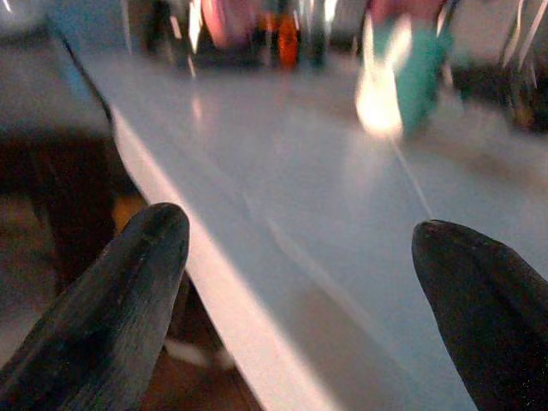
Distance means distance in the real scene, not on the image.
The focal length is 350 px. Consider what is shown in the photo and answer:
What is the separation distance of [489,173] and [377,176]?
0.346 ft

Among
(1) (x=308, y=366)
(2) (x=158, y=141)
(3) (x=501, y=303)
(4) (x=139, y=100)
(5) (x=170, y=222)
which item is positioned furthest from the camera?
(4) (x=139, y=100)

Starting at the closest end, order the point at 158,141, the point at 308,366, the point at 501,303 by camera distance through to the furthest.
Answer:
the point at 501,303 → the point at 308,366 → the point at 158,141

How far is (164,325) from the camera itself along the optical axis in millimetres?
83

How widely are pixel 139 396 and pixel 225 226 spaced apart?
10.4cm

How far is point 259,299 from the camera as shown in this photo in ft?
0.446

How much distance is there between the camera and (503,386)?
64 millimetres

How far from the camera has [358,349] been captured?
0.375ft

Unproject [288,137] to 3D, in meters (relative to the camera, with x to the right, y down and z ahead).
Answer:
(0.010, -0.058, 0.295)

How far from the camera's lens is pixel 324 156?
26.6 centimetres

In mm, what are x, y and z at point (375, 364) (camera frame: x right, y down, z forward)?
(31, 50, 110)

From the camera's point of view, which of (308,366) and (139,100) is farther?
(139,100)

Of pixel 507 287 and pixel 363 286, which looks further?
pixel 363 286

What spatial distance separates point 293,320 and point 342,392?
30mm

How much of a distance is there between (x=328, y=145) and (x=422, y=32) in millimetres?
118

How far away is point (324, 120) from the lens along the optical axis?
0.351m

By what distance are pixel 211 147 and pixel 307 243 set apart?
0.420 ft

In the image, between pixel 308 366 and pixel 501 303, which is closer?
pixel 501 303

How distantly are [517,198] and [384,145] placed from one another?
108 mm

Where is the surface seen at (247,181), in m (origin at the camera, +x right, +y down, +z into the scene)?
(-0.018, -0.015, 0.214)

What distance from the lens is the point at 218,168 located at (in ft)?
0.745

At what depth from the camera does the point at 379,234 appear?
0.177 meters

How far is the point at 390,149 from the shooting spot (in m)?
0.297
